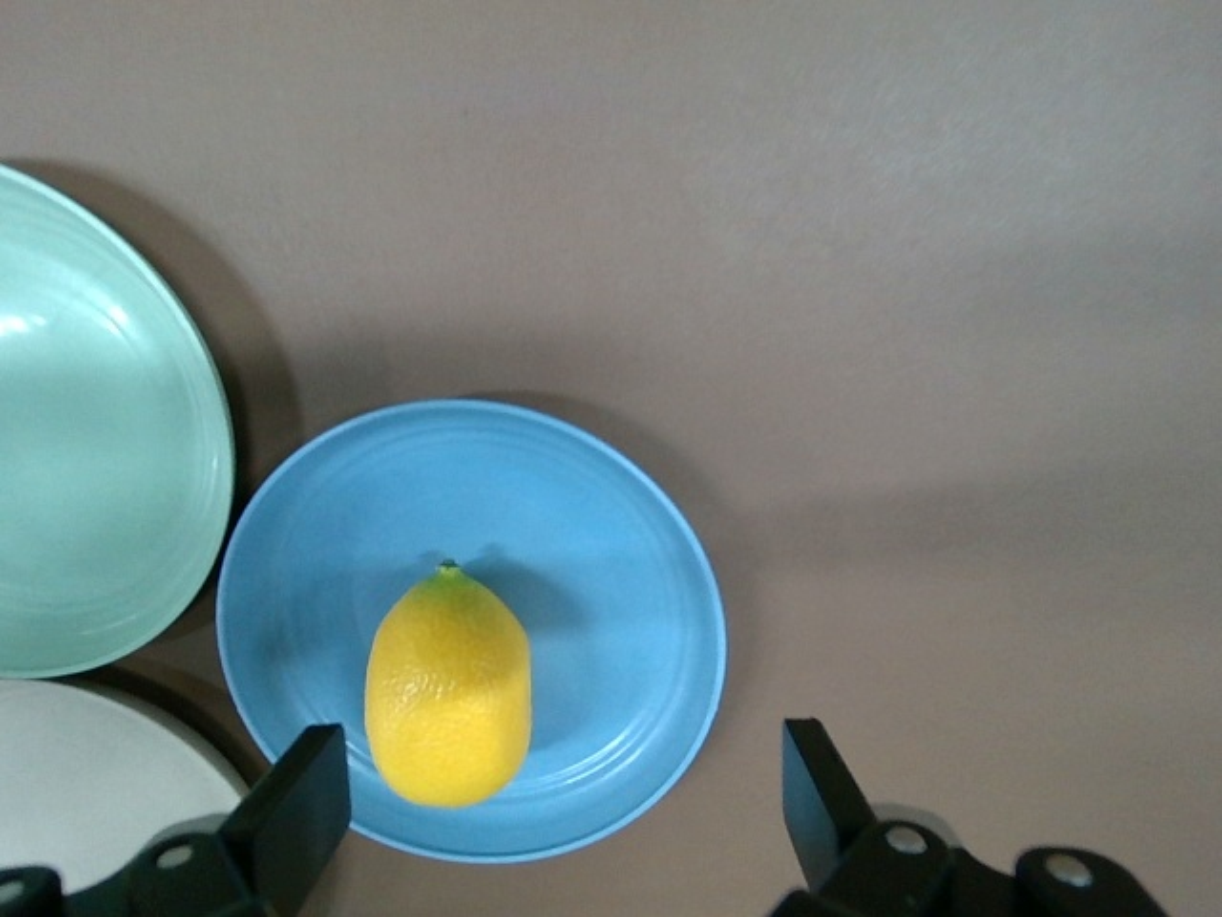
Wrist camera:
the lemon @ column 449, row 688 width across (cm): 5.9
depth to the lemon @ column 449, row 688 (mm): 253
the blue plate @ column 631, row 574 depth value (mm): 290
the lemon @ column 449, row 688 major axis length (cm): 8.8
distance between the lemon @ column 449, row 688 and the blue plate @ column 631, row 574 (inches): 3.2
